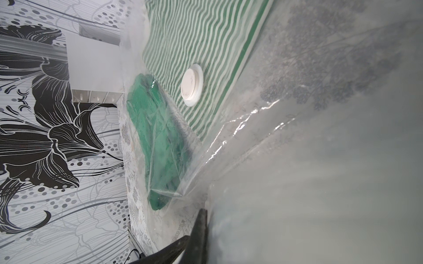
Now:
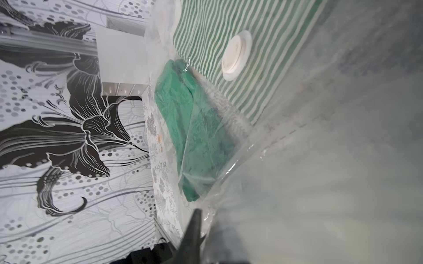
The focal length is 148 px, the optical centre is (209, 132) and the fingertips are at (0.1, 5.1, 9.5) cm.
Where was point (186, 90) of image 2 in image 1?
[153, 104]
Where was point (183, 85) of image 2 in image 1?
[150, 99]
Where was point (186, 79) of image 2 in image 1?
[153, 94]
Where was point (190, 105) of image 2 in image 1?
[157, 119]
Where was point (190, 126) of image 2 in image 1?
[157, 138]
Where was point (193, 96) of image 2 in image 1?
[160, 111]
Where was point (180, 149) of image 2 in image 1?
[149, 159]
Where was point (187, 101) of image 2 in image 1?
[154, 115]
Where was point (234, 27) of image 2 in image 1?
[190, 58]
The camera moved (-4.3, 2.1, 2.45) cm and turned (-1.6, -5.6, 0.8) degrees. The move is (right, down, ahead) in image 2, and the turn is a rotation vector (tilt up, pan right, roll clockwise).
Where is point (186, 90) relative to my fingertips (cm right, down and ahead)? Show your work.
Match in image 1: (153, 104)
Lens distortion: small
With the camera's turn undone = (153, 104) rotated by (1.6, 5.6, -0.8) degrees = (168, 101)
Shift in x = 168 - 186 = -18 px
Pixels from centre = 168 - 209 = -41 px
Depth = (focal length × move right - pixels from centre × move ahead) / shift = (148 × (-4.3) - (-41) × 2.45) / (-18) = (-636.4 - (-100.45)) / (-18) = -535.95 / (-18) = 29.8 cm
Right of the camera ≈ -4.7 cm
Down from the camera ≈ -7.8 cm
From the fingertips = (right, down, depth) - fingertips = (-4.7, -7.8, 29.8) - (0.1, 5.1, 9.5) = (-4.8, -12.9, 20.3) cm
Between the fingers? no
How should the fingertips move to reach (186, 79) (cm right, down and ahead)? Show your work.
Match in image 1: (153, 94)
Lens distortion: small
With the camera's turn undone = (153, 94) rotated by (1.6, 5.6, -0.8) degrees = (168, 92)
Shift in x = 168 - 186 = -18 px
Pixels from centre = 168 - 209 = -41 px
Depth = (focal length × move right - pixels from centre × move ahead) / shift = (148 × (-4.3) - (-41) × 2.45) / (-18) = (-636.4 - (-100.45)) / (-18) = -535.95 / (-18) = 29.8 cm
Right of the camera ≈ -4.7 cm
Down from the camera ≈ -9.9 cm
From the fingertips = (right, down, depth) - fingertips = (-4.7, -9.9, 29.8) - (0.1, 5.1, 9.5) = (-4.8, -15.0, 20.3) cm
Between the fingers? no
